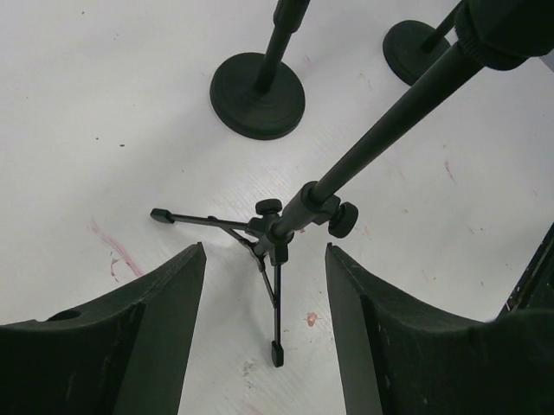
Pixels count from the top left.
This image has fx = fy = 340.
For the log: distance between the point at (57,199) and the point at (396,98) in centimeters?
Close to 41.4 cm.
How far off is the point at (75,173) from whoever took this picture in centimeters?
The point at (75,173) sits about 31.1 cm away.
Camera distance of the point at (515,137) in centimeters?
Roughly 50.1 cm from the viewpoint.
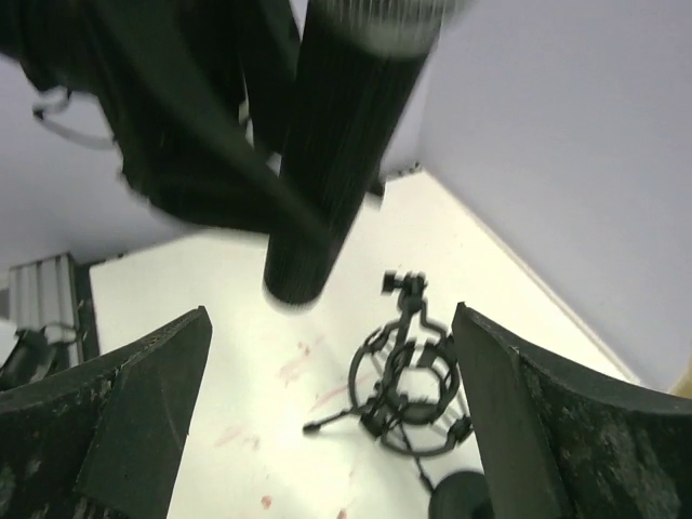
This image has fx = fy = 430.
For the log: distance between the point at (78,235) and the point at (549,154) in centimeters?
Close to 80.8 cm.
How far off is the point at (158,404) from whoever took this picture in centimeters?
The point at (158,404) sits about 10.8 cm away.
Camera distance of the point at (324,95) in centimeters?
Roughly 12.9 cm from the viewpoint.
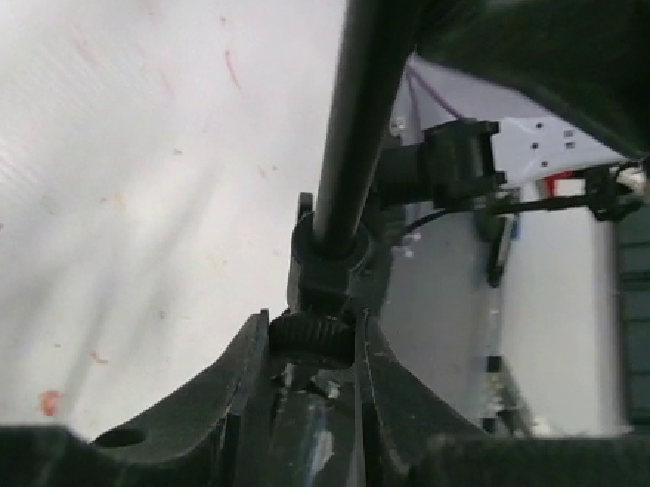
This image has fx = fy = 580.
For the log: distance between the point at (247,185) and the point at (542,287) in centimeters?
Close to 243.0 cm.
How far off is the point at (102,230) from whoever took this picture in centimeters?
The point at (102,230) sits about 32.5 cm away.
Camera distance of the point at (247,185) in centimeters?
Roughly 44.4 cm from the viewpoint.
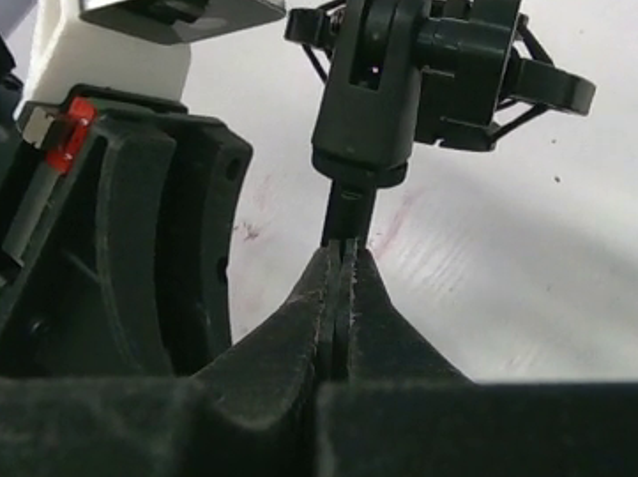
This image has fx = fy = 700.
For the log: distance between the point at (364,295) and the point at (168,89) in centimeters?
Close to 11.9 cm.
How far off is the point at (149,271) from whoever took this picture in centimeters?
The point at (149,271) sits about 18.7 cm away.
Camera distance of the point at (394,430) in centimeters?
Roughly 3.4 cm from the viewpoint.
